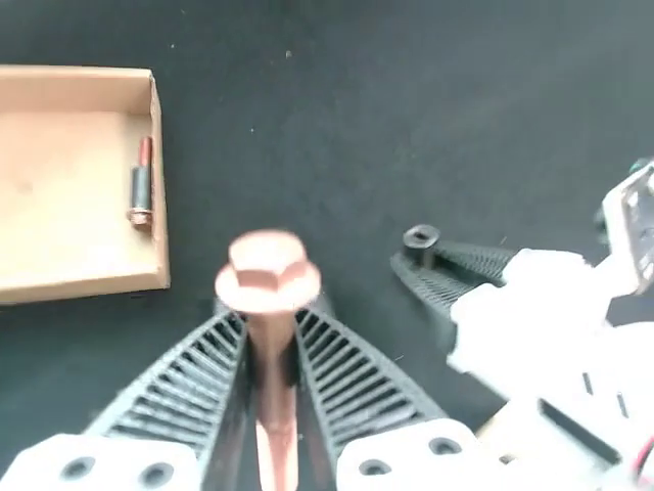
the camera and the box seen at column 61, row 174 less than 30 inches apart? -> Yes
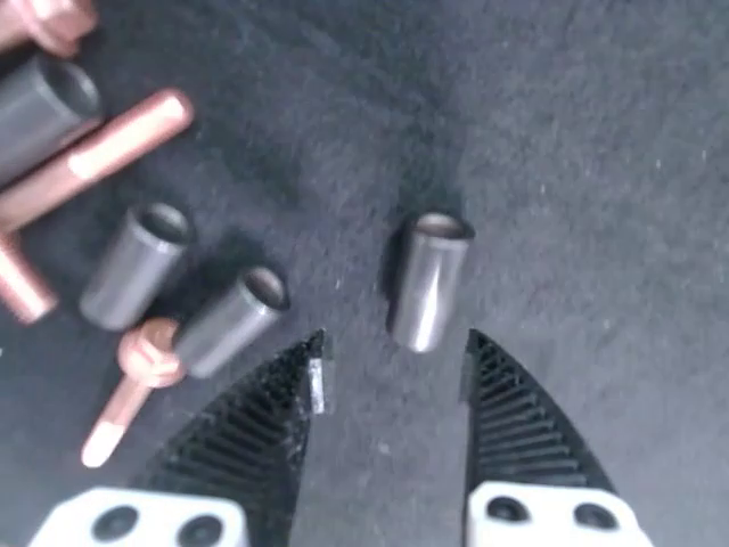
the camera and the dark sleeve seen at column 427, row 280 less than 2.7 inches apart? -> No
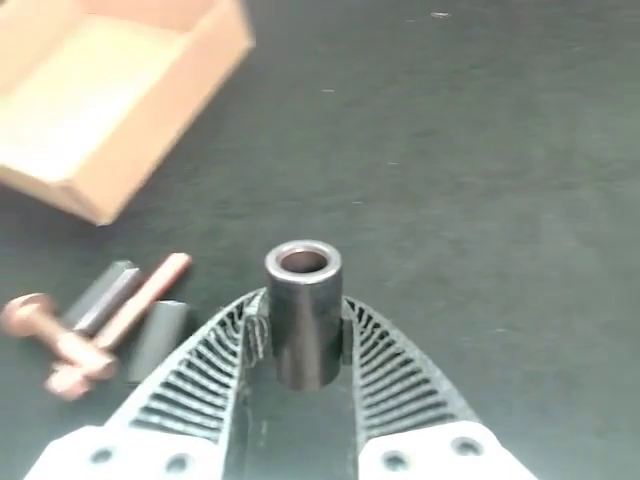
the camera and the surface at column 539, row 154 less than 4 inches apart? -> No
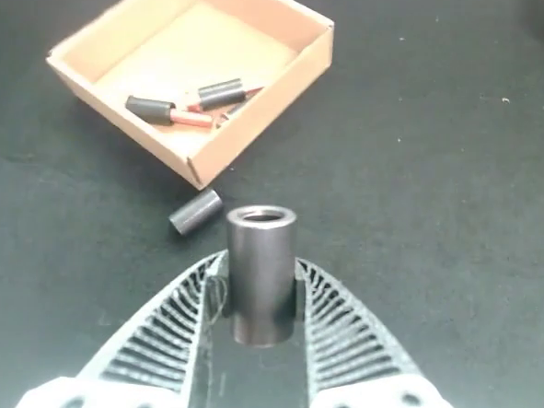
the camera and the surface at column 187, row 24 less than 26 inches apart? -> Yes
